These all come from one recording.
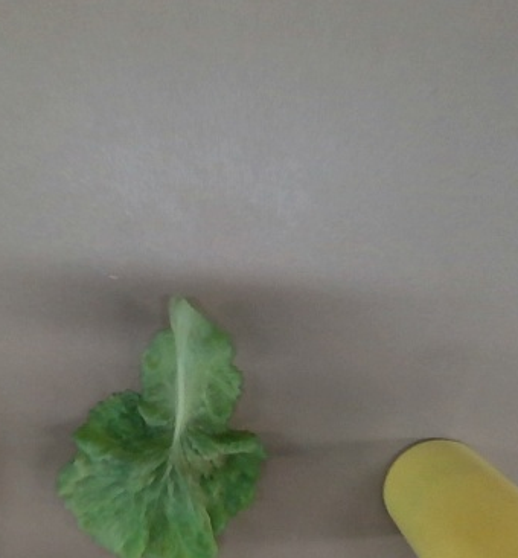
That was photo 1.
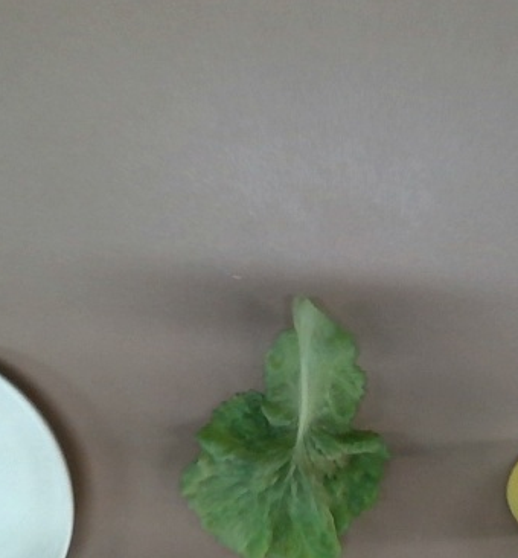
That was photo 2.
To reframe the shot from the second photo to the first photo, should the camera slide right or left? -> right
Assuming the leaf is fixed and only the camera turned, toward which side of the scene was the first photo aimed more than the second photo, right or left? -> right
